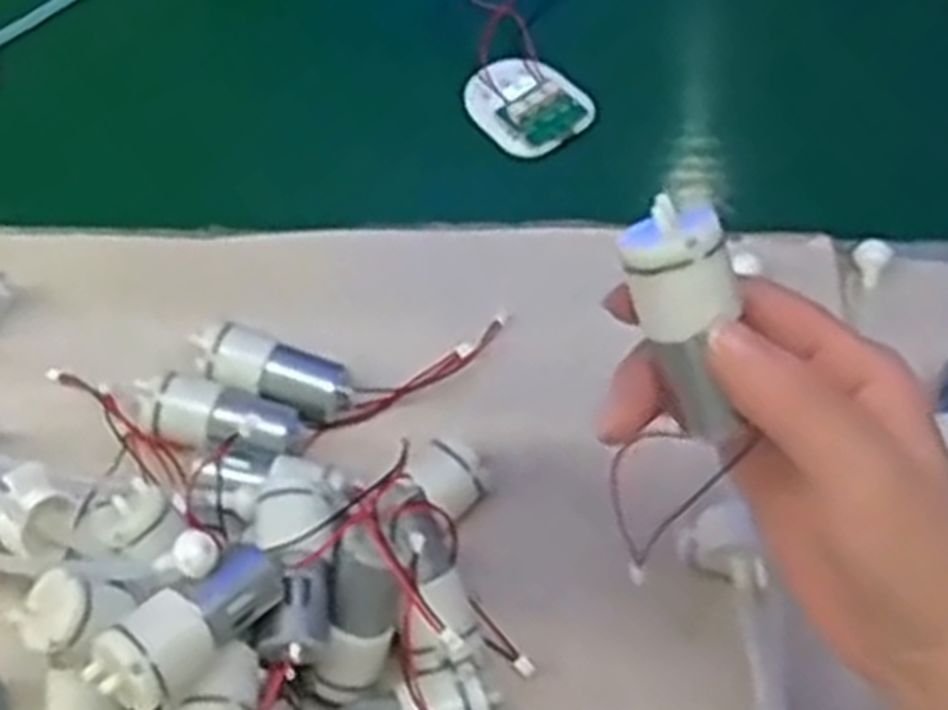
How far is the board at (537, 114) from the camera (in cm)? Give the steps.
Edge pixels: (483, 65), (568, 142)
Physical size: about 5.5 cm
Size in the image = sqrt((568 - 483)^2 + (142 - 65)^2) = 115 px
Focal length: about 1270 px
Distance from the camera = focal length * physical size / size in the image = 1270 * 5.5 / 115 = 60.7 cm
